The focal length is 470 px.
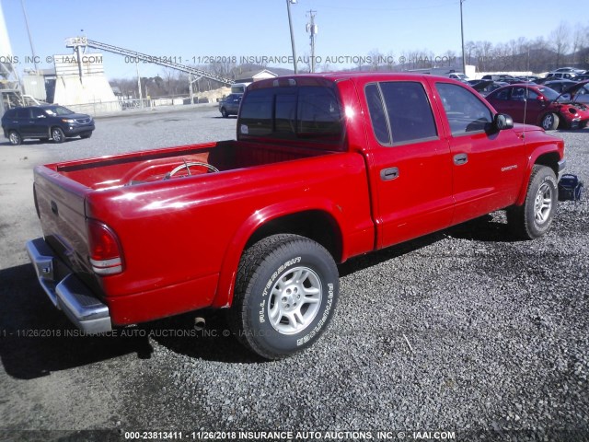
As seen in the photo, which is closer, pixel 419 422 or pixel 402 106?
pixel 419 422

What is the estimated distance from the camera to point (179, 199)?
2.69 m

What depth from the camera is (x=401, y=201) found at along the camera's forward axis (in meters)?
3.84

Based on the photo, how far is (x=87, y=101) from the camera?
69.9 metres

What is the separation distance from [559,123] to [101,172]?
15030 mm

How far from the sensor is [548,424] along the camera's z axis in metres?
2.55

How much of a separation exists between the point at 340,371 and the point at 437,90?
270 cm

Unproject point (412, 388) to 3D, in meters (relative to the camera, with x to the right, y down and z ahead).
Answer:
(0.72, 1.02, 2.90)

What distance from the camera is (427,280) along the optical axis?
175 inches

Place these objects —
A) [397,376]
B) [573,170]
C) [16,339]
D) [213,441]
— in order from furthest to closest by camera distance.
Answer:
[573,170] → [16,339] → [397,376] → [213,441]

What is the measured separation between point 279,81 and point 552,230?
12.3 ft

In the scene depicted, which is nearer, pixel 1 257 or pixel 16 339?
pixel 16 339

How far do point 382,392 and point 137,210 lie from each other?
1792mm

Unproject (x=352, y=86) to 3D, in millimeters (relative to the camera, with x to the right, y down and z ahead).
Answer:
(451, -1056, 3713)

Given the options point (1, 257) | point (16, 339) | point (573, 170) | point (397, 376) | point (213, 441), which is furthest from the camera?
point (573, 170)

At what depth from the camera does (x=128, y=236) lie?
8.41ft

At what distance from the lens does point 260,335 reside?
3090 mm

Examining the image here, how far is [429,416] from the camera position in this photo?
8.70 ft

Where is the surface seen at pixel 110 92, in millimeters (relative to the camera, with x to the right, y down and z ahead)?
(-29324, -20505, 75688)

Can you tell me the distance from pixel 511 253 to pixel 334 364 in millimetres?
2738

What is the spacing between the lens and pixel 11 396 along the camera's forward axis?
2973 millimetres

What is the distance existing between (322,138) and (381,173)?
57 centimetres

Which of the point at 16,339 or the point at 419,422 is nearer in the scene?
the point at 419,422
